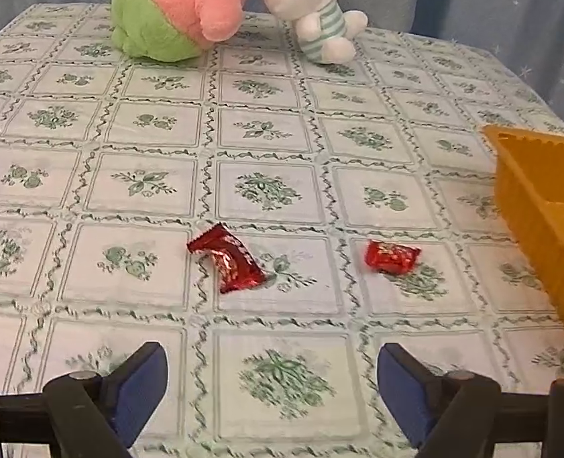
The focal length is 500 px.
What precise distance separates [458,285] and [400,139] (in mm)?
191

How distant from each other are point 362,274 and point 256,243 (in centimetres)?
7.9

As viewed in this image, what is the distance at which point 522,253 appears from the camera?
0.398 m

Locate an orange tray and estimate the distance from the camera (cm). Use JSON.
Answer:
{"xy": [563, 248], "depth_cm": 31.3}

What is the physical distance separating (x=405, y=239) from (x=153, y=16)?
34.8 centimetres

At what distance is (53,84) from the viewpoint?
483 mm

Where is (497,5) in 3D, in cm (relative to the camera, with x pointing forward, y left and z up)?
(78.9, -39.5, 40.7)

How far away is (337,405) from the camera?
0.273 m

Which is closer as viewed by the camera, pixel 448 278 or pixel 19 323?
pixel 19 323

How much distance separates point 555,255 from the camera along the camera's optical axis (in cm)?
34.4

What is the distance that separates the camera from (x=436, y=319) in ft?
1.086

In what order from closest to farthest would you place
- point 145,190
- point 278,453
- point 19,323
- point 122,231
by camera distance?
point 278,453 < point 19,323 < point 122,231 < point 145,190

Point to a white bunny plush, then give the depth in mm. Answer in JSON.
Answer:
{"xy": [311, 1], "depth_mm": 551}

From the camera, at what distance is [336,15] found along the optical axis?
0.585 meters

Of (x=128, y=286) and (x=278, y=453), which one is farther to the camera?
(x=128, y=286)

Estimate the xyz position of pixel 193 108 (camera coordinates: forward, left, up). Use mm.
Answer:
(482, 87, 120)

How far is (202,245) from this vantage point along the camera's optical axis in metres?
0.336

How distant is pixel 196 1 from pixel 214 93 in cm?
10.2

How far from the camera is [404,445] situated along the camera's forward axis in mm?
257
